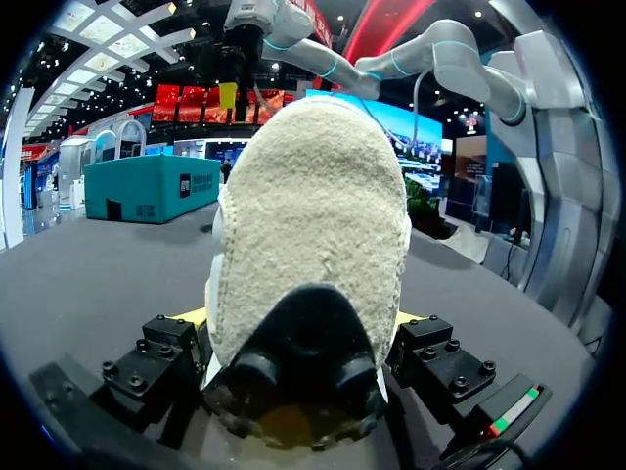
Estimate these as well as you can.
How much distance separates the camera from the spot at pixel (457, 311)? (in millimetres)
That's 153 mm.

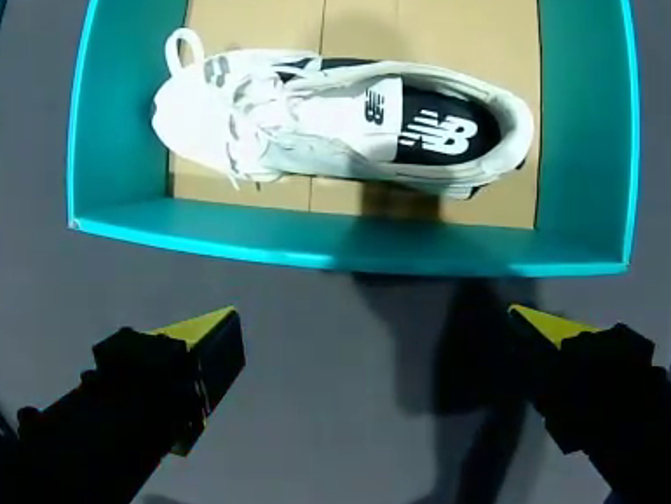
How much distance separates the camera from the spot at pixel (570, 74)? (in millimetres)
That's 229 mm.

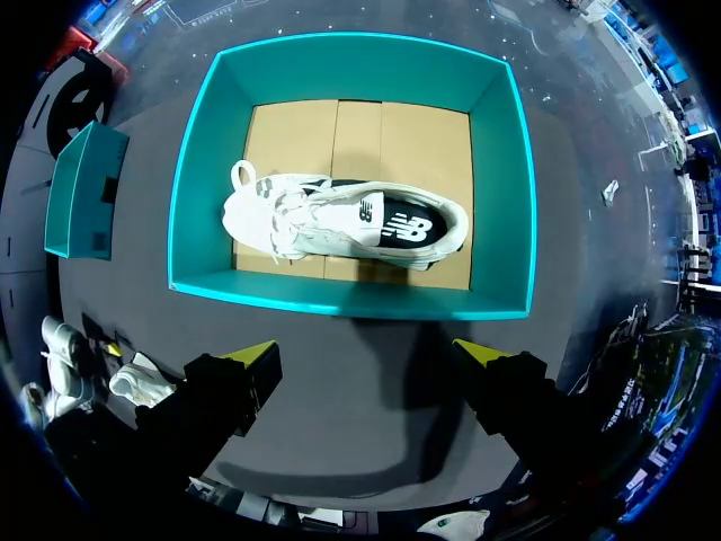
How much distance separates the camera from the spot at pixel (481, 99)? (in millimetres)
That's 263 mm.

